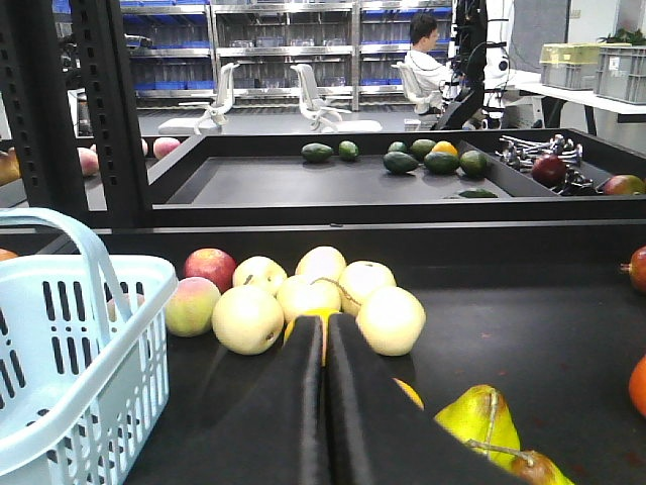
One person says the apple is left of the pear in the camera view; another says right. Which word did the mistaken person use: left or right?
right
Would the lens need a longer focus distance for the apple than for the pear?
yes
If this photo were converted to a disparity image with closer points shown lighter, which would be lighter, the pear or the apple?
the pear
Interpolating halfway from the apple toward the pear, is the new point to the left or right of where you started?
right
